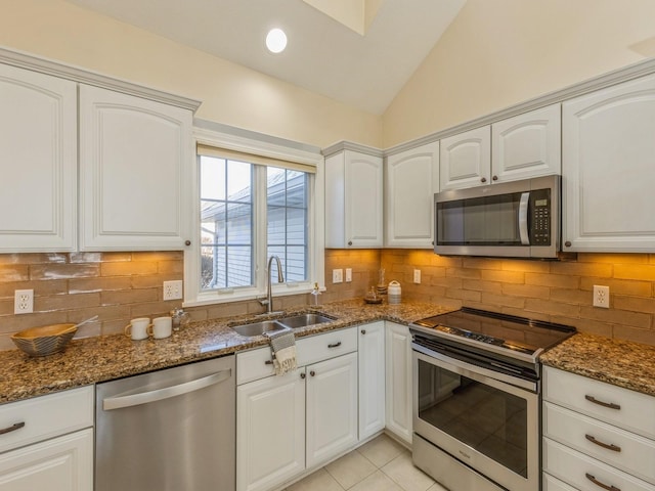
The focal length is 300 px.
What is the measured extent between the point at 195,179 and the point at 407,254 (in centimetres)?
189

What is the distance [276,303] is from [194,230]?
0.83 metres

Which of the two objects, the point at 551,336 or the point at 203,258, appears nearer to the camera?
the point at 551,336

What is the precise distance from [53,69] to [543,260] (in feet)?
9.16

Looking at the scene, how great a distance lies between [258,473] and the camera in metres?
1.68

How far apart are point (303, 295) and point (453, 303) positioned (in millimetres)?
1233

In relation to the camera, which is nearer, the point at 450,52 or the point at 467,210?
the point at 467,210

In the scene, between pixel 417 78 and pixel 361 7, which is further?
pixel 417 78

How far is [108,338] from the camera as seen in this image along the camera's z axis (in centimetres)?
169

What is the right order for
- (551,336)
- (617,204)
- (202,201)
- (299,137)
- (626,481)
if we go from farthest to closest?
(299,137) → (202,201) → (551,336) → (617,204) → (626,481)

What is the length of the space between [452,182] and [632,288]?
45.3 inches

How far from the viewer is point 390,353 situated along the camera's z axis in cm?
221

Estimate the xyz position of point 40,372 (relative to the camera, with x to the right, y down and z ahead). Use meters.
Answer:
(-1.17, 0.52, 1.24)

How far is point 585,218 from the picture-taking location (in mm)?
1581

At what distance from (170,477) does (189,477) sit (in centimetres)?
9

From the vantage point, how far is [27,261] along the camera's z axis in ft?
5.08

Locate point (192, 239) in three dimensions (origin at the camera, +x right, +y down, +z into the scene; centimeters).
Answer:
(-85, -4, 193)

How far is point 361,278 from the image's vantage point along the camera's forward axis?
293cm

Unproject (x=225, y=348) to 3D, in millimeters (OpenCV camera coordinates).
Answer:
(-519, 524, 1552)

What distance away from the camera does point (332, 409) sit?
1.99m

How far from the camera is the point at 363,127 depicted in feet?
9.75

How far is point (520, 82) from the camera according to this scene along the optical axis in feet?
6.92

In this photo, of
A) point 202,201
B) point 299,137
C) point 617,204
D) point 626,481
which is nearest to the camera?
point 626,481
